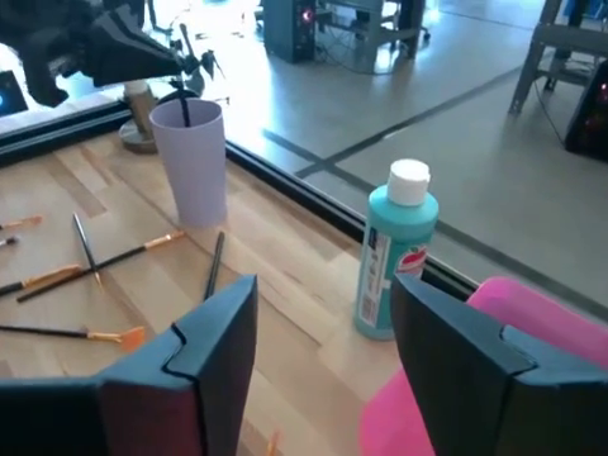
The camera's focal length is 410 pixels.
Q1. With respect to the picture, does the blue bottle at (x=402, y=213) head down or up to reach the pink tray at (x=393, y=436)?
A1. down

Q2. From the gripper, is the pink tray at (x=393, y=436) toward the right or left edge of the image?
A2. right

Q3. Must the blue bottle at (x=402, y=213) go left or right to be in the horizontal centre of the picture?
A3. left

